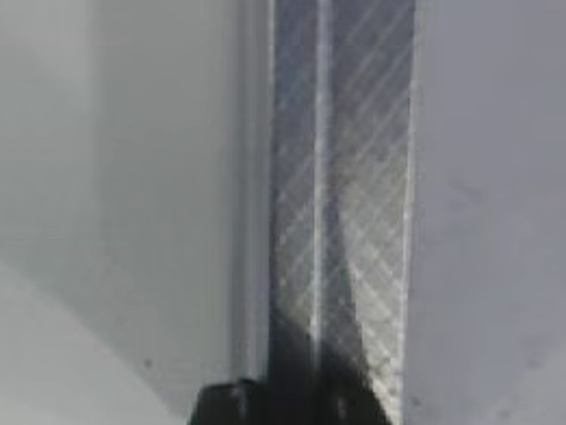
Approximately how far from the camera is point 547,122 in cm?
13.4

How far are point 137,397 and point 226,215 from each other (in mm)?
26

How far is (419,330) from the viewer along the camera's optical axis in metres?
0.140

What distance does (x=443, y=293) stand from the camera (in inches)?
5.47

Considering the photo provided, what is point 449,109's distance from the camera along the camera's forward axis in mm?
131

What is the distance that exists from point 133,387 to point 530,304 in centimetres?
5.3

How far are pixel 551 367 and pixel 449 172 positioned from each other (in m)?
0.033

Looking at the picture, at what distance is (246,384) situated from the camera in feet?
0.389

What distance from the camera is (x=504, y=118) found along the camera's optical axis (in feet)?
0.435

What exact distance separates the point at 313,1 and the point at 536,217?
1.63 inches

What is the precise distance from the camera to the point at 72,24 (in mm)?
121

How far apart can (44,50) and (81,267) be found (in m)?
0.027

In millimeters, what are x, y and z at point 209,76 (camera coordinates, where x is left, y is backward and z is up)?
(9, -130, 17)

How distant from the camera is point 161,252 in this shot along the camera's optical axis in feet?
0.439

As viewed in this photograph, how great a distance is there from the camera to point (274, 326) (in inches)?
5.32

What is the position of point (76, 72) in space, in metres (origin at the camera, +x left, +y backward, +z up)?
(0.024, -0.123, 0.016)

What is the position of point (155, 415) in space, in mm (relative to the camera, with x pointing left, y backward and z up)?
(17, -140, -26)
